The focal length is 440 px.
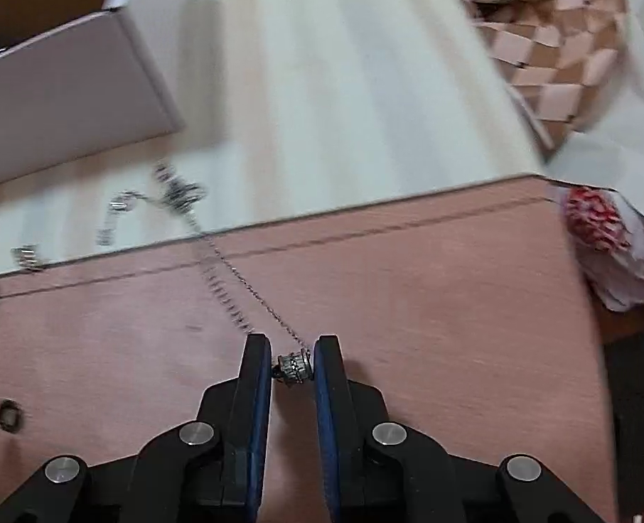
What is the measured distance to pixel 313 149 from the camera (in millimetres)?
174

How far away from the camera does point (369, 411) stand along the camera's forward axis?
8.6 cm

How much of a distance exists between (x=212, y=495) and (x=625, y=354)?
26.03 inches

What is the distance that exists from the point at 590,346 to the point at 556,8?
0.597 meters

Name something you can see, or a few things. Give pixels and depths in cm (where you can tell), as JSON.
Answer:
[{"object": "brown table", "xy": [437, 322], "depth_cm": 14.3}, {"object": "silver chain necklace", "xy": [238, 283]}, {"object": "striped cream cloth", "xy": [330, 38], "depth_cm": 20.0}, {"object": "checked brown cloth", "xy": [544, 17], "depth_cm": 52.4}]

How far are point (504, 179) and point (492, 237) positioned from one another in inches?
1.06

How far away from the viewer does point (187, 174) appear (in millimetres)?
174

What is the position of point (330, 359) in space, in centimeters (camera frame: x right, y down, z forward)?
(0.2, 2.4, 10.5)

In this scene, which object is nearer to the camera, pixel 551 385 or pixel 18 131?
pixel 551 385

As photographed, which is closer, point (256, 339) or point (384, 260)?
point (256, 339)

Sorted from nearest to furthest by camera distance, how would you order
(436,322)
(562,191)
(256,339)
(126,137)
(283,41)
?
(256,339)
(436,322)
(126,137)
(283,41)
(562,191)

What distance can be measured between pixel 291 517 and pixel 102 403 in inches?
3.06

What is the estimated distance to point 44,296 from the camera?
0.516 feet

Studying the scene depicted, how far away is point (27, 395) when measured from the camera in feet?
0.462

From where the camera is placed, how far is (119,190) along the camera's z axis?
174mm

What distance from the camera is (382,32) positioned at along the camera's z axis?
0.200 metres

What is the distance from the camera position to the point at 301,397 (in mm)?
137

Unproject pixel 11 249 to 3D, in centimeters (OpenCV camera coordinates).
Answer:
(-14.4, -0.4, 16.8)
